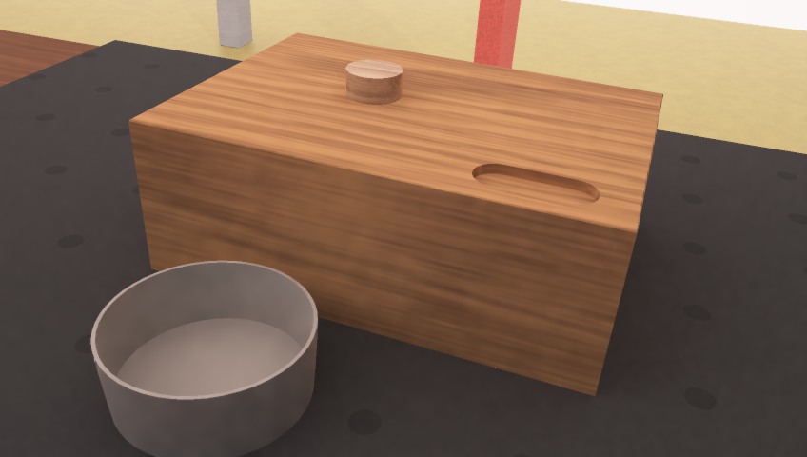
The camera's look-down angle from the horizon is 31°.
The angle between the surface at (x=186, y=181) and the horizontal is 90°.
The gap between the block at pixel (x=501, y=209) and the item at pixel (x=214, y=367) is 1.4 centimeters.
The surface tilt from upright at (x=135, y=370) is 90°.
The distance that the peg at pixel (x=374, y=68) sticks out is 1.2 centimeters.
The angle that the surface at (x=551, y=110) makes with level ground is 0°.
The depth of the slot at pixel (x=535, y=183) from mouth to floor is 0.4 centimeters.
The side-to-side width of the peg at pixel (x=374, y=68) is 2.6 centimeters.
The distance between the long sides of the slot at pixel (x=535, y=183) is 2.0 centimeters.
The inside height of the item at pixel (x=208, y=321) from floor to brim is 2.7 centimeters.
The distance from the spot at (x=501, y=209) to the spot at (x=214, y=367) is 12.3 centimeters.
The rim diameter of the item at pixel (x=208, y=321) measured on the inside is 7.4 centimeters.
